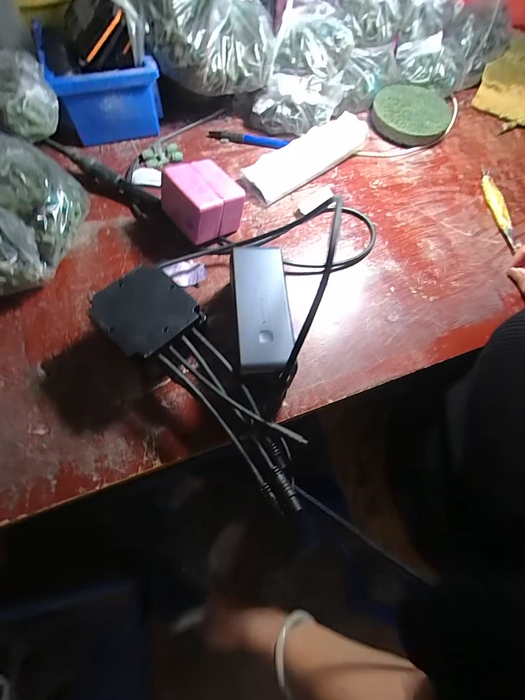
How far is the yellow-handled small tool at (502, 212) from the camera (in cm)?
42.7
